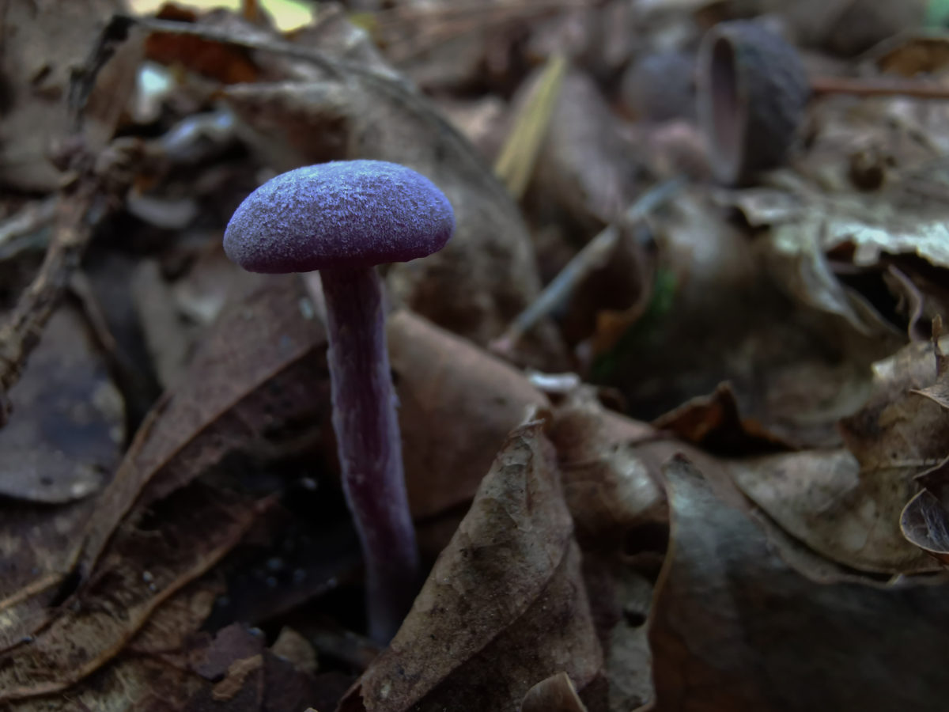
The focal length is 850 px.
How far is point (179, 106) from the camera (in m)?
0.166
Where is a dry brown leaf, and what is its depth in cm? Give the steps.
Location: (224, 399)
Edge pixels: (82, 562), (310, 308)
Apparent span = sqrt((310 - 82)**2 + (562 - 308)**2) = 341 px
Actual span ~ 4.0 cm
Depth = focal length * actual span / apparent span = 850 * 4.0 / 341 = 10.0 cm
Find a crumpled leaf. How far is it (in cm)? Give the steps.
Location: (423, 147)
Edge pixels: (241, 30), (560, 350)
Apparent span = sqrt((560 - 241)**2 + (350 - 30)**2) = 452 px
Actual span ~ 7.2 cm
Depth = focal length * actual span / apparent span = 850 * 7.2 / 452 = 13.5 cm
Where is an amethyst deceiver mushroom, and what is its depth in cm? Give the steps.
Location: (357, 354)
Edge pixels: (330, 164), (391, 635)
Apparent span = sqrt((391 - 330)**2 + (635 - 164)**2) = 475 px
Actual span ~ 4.7 cm
Depth = focal length * actual span / apparent span = 850 * 4.7 / 475 = 8.4 cm
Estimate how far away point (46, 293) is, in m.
0.102
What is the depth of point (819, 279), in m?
0.119
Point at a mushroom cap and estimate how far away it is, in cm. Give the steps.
Location: (338, 219)
Edge pixels: (224, 232), (450, 206)
Apparent span = sqrt((450 - 224)**2 + (232 - 206)**2) = 227 px
Actual span ~ 2.1 cm
Depth = focal length * actual span / apparent span = 850 * 2.1 / 227 = 7.9 cm
